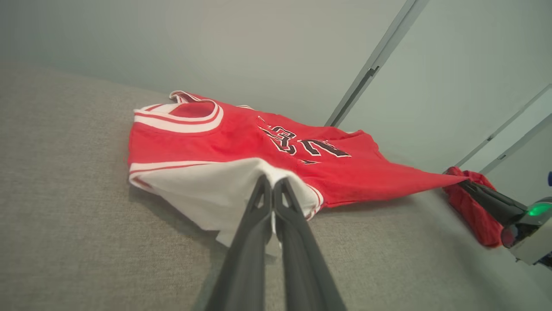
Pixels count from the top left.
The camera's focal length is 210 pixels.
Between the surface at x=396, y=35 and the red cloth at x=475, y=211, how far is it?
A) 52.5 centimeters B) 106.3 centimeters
A
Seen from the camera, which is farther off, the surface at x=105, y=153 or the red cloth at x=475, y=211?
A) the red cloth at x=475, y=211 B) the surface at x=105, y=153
A
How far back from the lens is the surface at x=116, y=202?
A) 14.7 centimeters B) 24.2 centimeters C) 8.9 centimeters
A
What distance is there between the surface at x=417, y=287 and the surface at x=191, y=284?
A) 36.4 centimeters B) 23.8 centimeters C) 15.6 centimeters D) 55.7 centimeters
B
